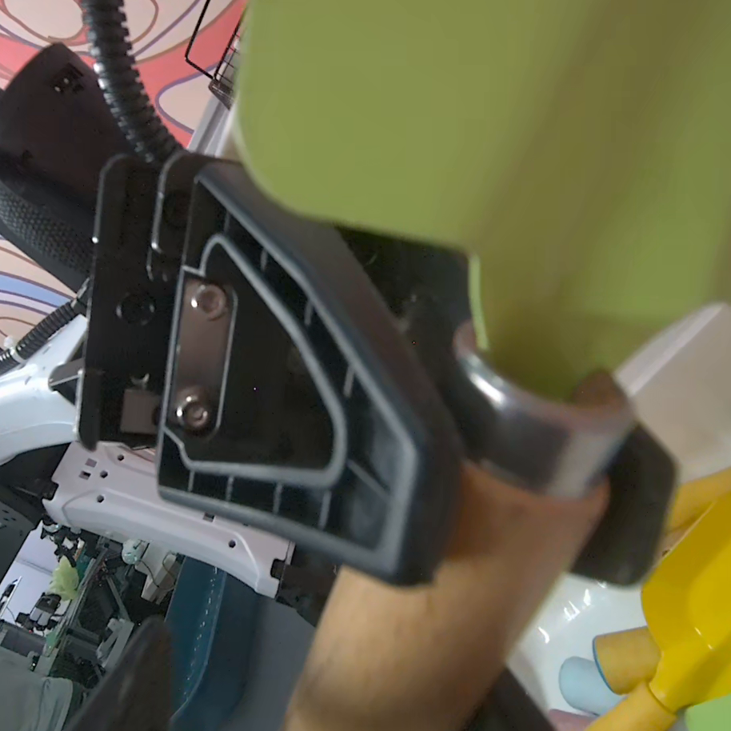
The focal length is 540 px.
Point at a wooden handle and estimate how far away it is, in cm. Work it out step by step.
Position in the image: (625, 649)
Edges: (599, 671), (654, 642)
Size in the image = √((654 − 599)² + (671 − 642)²) = 62 px
Physical size ≈ 3.0 cm
Depth = focal length × physical size / size in the image = 540 × 3.0 / 62 = 26.1 cm
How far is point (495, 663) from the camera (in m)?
0.071
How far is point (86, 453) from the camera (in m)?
0.426
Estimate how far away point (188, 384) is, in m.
0.120
